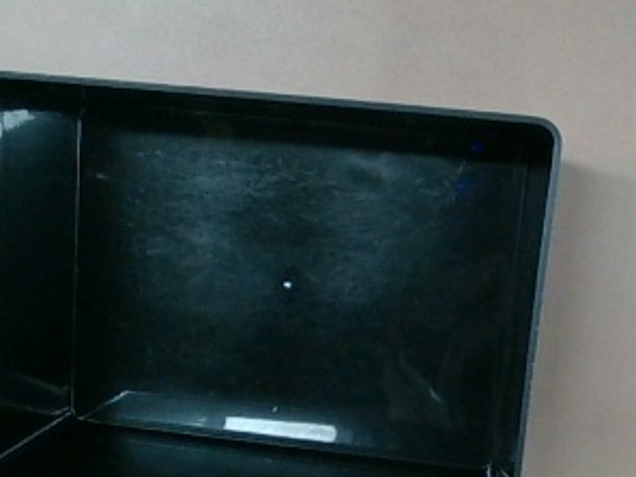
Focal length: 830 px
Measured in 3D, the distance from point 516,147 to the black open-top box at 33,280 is 0.311 m.
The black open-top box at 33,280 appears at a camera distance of 0.539 m.
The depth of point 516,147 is 0.508 m.
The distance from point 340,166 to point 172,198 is 0.115 m.
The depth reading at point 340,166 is 0.548 m.
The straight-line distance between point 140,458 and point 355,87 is 0.273 m.
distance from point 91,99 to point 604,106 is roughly 0.315 m
